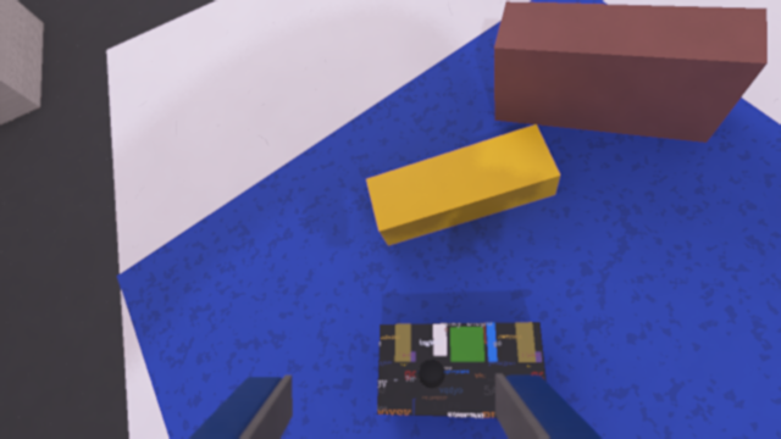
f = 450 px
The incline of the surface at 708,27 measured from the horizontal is 0°.
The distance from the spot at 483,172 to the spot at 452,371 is 11.9 cm.
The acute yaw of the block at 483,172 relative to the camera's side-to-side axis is 13°.
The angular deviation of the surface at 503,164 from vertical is 90°.
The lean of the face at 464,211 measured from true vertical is 1°.
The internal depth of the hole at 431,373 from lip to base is 0.5 cm.
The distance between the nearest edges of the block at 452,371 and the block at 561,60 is 14.0 cm.
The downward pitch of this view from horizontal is 64°.
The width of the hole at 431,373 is 1.4 cm.
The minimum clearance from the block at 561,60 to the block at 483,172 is 1.8 cm.
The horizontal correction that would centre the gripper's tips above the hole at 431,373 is 1.4 cm.
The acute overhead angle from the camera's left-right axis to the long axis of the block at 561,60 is 16°.
